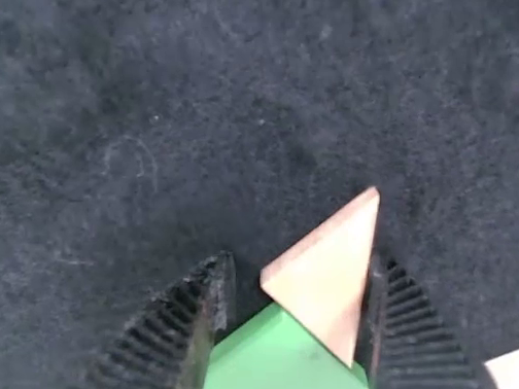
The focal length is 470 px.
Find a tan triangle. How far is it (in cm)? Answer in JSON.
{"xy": [326, 269], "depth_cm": 11.8}
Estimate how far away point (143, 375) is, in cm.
8.6
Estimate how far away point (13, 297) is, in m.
0.126
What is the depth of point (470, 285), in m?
0.125
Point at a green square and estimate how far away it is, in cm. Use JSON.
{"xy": [276, 377], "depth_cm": 12.7}
